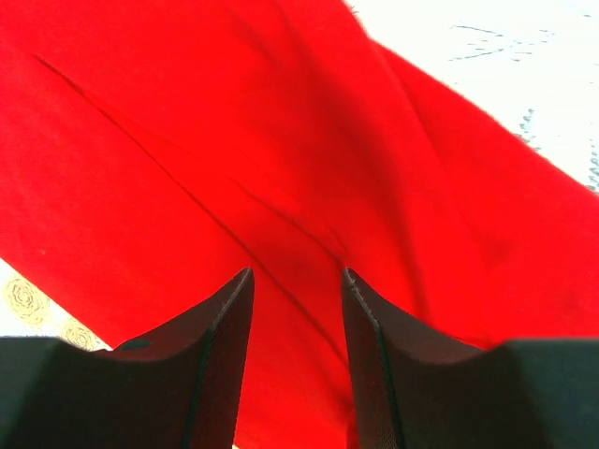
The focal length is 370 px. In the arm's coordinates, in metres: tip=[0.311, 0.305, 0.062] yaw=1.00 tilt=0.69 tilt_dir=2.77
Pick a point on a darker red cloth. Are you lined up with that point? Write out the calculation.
Darker red cloth: at (190, 142)
Going straight down, the gripper lands at: (309, 251)
Error right in the picture ≈ -0.058 m
Error up in the picture ≈ 0.055 m
Picture right, in the arm's axes = (cos(yaw), sin(yaw)) = (cos(1.00), sin(1.00)) = (0.540, 0.841)
Picture up, in the arm's axes = (-sin(yaw), cos(yaw)) = (-0.841, 0.540)
Move = error right × picture right + error up × picture up = -0.058 × (0.540, 0.841) + 0.055 × (-0.841, 0.540) = (-0.078, -0.019) m
Target = tip + move = (0.311, 0.305) + (-0.078, -0.019) = (0.233, 0.286) m
Length of the move = √((-0.078)² + (-0.019)²) = 0.080 m
Lined up (within 0.02 m)? 0.080 ≥ 0.02, so no
